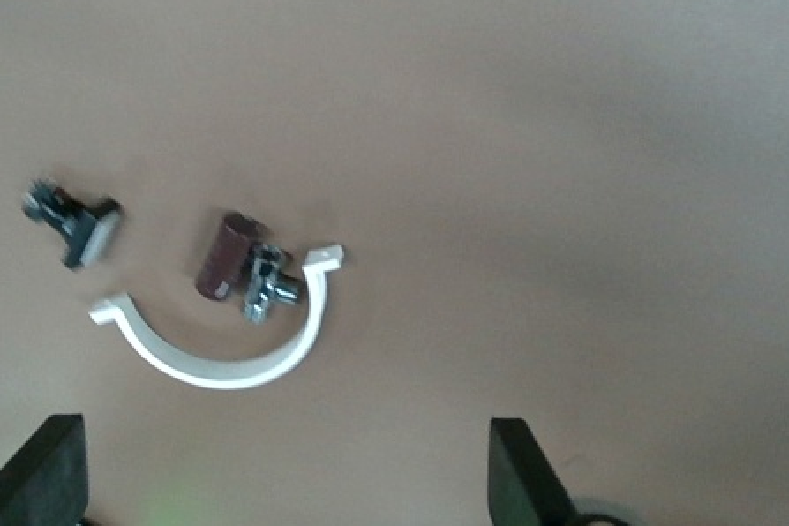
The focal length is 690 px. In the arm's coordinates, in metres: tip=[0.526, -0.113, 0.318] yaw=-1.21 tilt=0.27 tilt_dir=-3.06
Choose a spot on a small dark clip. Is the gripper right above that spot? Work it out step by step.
Small dark clip: at (73, 223)
Going straight down, the gripper lands at: (350, 124)
Gap right in the picture ≈ -0.199 m
Gap up in the picture ≈ -0.068 m
Picture right, in the arm's axes = (cos(yaw), sin(yaw)) = (cos(-1.21), sin(-1.21)) = (0.353, -0.936)
Picture up, in the arm's axes = (-sin(yaw), cos(yaw)) = (0.936, 0.353)
Move = gap right × picture right + gap up × picture up = -0.199 × (0.353, -0.936) + (-0.068) × (0.936, 0.353) = (-0.134, 0.162) m
Target = tip + move = (0.526, -0.113) + (-0.134, 0.162) = (0.392, 0.049) m
Length of the move = √((-0.134)² + 0.162²) = 0.210 m
Lined up (within 0.02 m)? 0.210 ≥ 0.02, so no
